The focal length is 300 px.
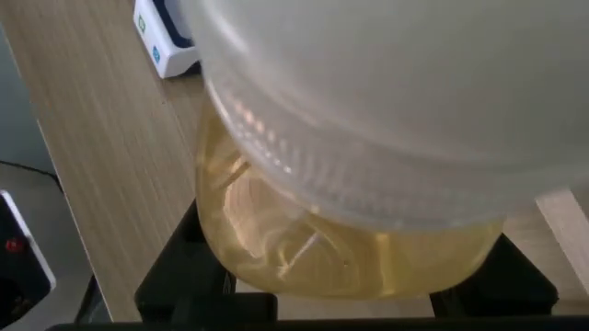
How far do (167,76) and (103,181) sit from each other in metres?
0.152

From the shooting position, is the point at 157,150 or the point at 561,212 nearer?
the point at 561,212

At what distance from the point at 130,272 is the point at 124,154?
5.26 inches

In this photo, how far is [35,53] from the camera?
0.340 meters

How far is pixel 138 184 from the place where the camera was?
348mm

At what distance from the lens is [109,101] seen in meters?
0.361

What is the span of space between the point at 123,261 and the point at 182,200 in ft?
0.292

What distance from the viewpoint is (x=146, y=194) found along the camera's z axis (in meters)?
0.349

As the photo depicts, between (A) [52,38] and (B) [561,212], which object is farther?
(A) [52,38]

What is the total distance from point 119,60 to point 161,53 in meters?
0.063

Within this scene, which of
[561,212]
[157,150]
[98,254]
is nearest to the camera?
[561,212]

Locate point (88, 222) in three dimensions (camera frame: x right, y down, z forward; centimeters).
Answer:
(-21.8, 6.3, 31.5)

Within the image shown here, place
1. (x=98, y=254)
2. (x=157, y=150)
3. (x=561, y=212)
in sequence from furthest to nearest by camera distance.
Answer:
(x=157, y=150) → (x=98, y=254) → (x=561, y=212)

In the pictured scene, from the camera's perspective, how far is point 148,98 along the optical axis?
1.261ft

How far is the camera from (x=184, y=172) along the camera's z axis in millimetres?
377

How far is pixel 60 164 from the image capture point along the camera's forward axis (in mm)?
318

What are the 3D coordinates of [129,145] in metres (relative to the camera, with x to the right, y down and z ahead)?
(-0.197, -0.022, 0.356)

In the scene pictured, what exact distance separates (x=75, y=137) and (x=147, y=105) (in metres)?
0.088

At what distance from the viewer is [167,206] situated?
1.165ft

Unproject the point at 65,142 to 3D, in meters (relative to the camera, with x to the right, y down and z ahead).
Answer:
(-0.252, -0.024, 0.327)

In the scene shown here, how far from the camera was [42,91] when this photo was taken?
0.332m

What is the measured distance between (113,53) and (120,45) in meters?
0.016
